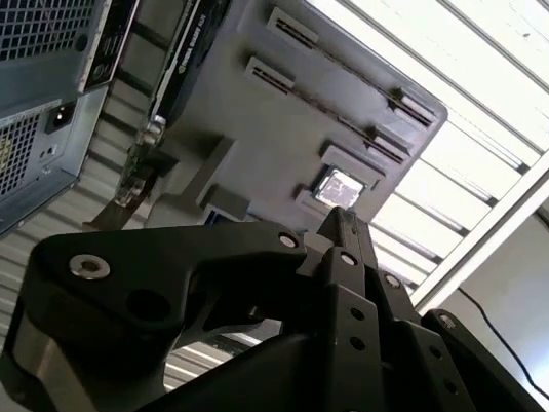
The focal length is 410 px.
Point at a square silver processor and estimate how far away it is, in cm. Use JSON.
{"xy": [339, 189], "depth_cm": 35.5}
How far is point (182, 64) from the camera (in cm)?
24.6
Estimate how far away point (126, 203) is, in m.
0.292
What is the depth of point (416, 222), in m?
0.394
